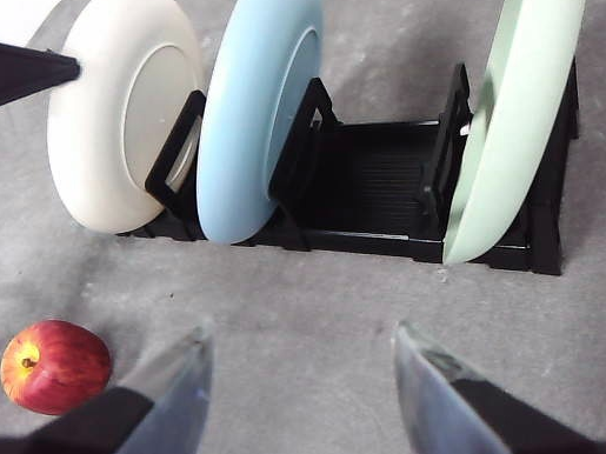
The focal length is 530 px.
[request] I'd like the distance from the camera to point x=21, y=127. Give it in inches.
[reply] I'd estimate 29.2 in.
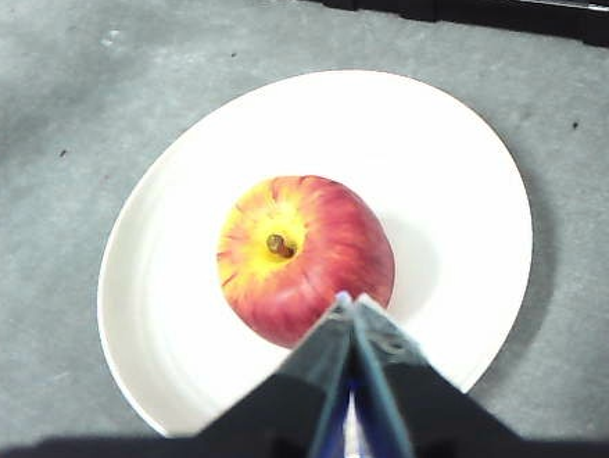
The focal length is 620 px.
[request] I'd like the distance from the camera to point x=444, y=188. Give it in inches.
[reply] I'd estimate 11.6 in.
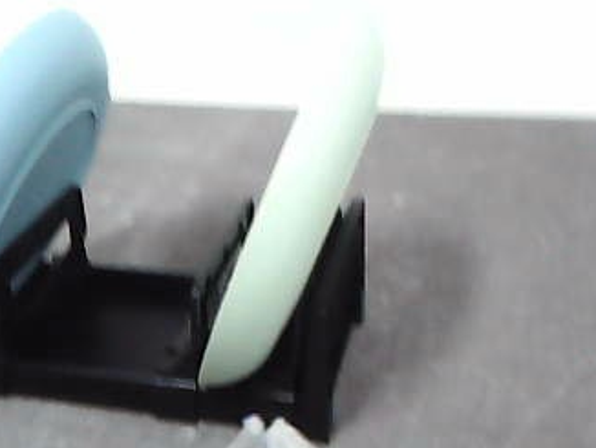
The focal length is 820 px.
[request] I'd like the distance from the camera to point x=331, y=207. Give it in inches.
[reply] I'd estimate 13.4 in.
